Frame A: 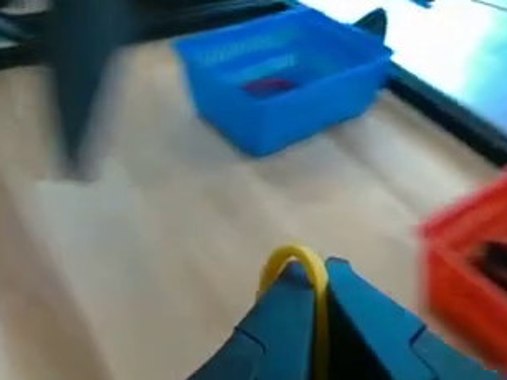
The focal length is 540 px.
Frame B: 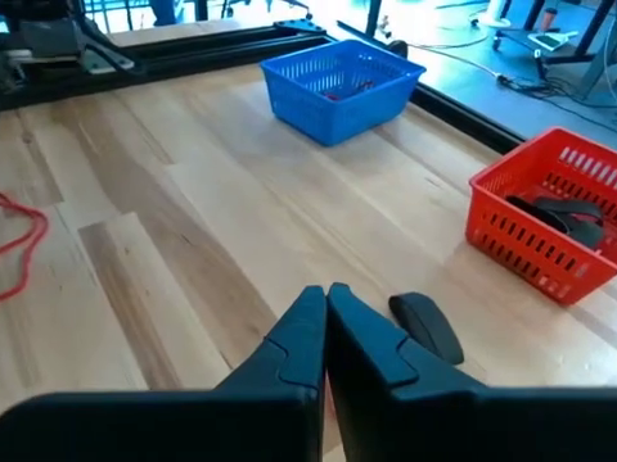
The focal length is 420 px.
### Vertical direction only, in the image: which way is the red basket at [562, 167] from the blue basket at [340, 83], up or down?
down

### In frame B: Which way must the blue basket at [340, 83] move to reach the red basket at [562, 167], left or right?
right

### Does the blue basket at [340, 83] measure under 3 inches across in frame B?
No.

